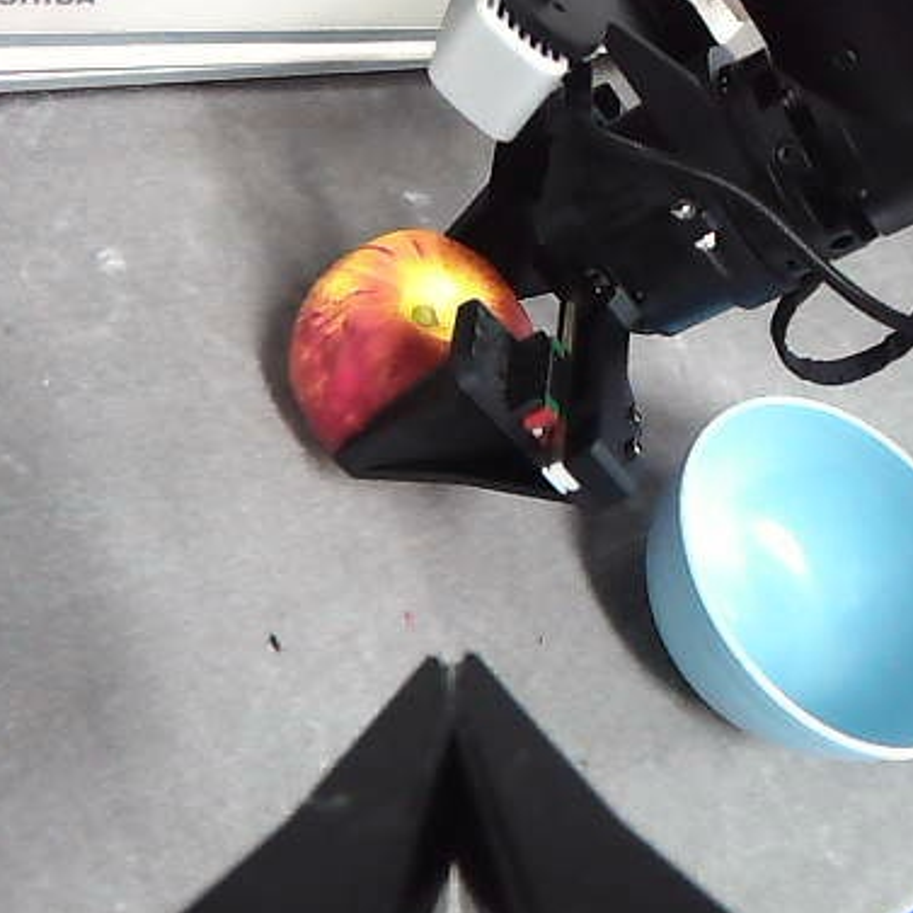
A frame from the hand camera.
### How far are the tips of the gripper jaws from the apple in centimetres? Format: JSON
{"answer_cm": 20.5}

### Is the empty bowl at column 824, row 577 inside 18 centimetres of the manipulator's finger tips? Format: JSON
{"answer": false}

